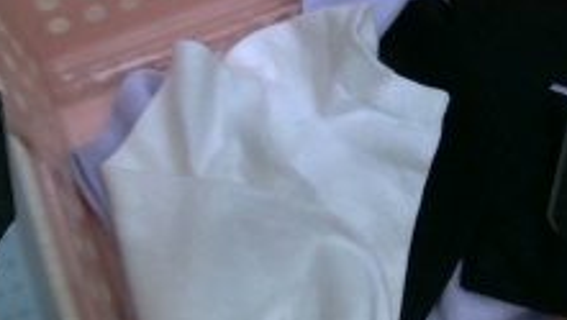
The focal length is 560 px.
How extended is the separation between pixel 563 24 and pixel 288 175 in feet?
0.450

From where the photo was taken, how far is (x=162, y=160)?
7.73 inches

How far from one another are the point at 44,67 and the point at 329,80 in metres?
0.116

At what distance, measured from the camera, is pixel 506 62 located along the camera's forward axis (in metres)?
0.213

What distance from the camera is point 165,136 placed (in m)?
0.200

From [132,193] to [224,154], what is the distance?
0.116 ft

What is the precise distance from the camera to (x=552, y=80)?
223 mm

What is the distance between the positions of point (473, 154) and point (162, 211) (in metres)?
0.111

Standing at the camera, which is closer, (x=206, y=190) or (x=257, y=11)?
(x=206, y=190)

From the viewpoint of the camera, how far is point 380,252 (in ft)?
0.659

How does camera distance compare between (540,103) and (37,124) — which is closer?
(37,124)

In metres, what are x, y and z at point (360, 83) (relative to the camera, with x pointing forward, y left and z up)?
(0.211, -0.029, 0.029)

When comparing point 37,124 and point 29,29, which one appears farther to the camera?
point 29,29

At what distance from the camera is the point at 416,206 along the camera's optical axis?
0.205 meters

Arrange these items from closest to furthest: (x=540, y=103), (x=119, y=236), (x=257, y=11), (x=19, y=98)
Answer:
(x=19, y=98), (x=119, y=236), (x=540, y=103), (x=257, y=11)

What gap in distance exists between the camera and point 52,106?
0.691ft

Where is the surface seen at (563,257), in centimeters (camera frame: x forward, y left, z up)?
(19.3, -9.1, -3.2)

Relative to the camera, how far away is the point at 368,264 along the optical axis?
19.2 centimetres

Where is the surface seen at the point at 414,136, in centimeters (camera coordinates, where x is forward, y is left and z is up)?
(20.8, -4.8, 0.9)

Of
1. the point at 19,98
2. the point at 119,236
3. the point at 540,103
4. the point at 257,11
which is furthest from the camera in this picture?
the point at 257,11

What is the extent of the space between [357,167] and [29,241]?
0.119 m

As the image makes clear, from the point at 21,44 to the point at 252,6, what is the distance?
9.9 cm

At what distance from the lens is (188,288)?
179 mm
